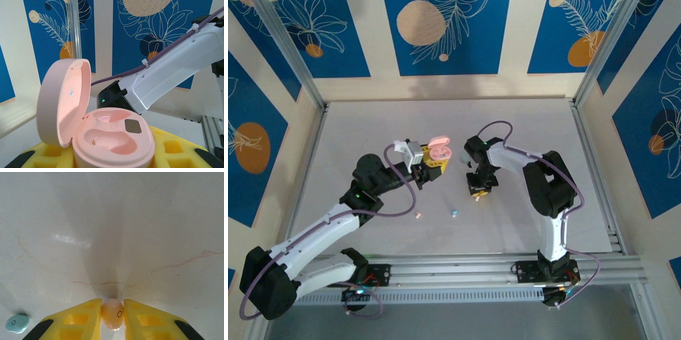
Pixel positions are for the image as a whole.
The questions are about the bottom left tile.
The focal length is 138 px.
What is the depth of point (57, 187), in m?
0.064
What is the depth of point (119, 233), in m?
0.071
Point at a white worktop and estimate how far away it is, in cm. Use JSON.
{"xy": [147, 224], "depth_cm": 6.6}
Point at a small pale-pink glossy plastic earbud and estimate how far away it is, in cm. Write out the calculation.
Location: (113, 312)
Edges: (112, 298), (112, 330)
Size in the image = 330 - 298 = 32 px
Physical size ~ 2.0 cm
Distance = focal length * physical size / size in the image = 138 * 2.0 / 32 = 8.6 cm
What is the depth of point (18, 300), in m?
0.124
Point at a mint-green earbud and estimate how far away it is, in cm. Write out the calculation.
Location: (17, 323)
Edges: (7, 320), (28, 326)
Size in the image = sqrt((28 - 7)**2 + (326 - 320)**2) = 22 px
Physical size ~ 2.0 cm
Distance = focal length * physical size / size in the image = 138 * 2.0 / 22 = 12.5 cm
